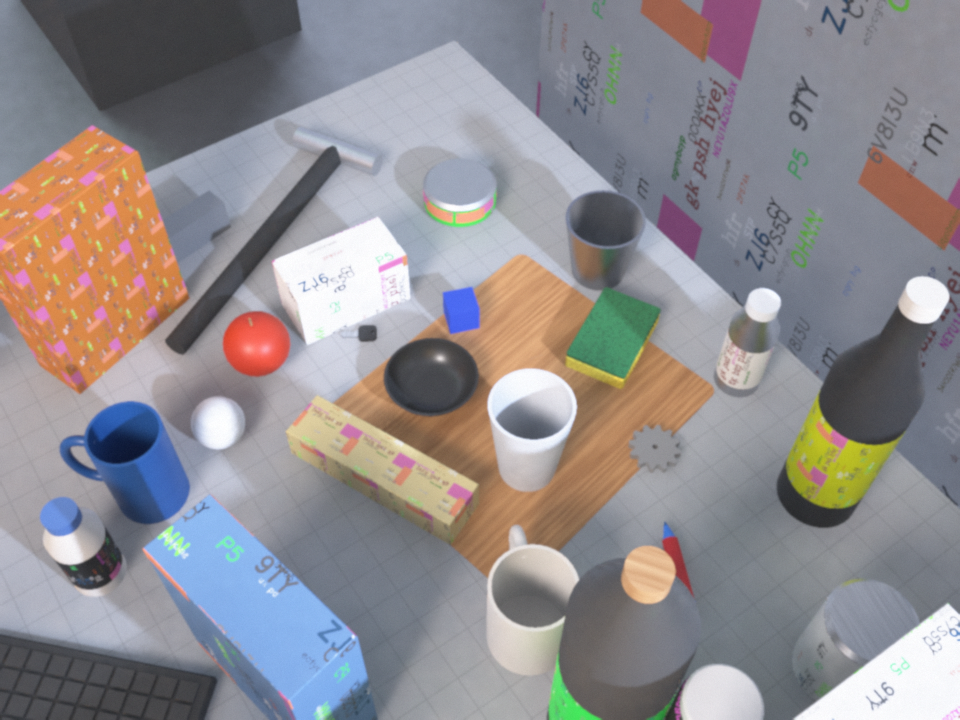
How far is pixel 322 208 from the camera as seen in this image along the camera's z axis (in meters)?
1.211

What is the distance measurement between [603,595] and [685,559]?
0.330 metres

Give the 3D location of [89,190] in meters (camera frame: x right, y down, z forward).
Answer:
(-0.351, -0.152, 0.929)

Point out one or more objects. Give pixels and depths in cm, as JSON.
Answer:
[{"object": "box", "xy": [86, 258], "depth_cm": 96.8}, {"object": "hammer", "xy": [272, 229], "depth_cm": 116.0}]

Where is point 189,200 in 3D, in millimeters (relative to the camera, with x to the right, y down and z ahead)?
(-342, -188, 1218)

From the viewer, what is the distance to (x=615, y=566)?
66.0 cm

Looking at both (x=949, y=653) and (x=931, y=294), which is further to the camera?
(x=931, y=294)

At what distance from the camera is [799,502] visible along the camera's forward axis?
956 mm

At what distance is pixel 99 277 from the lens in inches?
39.17

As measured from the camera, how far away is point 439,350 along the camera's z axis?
1.070m

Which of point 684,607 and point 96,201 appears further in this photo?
point 96,201

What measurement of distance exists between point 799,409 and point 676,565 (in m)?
0.231

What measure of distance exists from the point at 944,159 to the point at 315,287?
0.632 meters

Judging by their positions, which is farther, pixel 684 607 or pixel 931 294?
pixel 931 294

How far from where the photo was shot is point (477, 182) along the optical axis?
3.898 feet

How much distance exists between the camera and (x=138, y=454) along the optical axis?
3.238 ft

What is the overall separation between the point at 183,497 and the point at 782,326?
0.791 meters

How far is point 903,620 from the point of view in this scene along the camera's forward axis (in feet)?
2.637
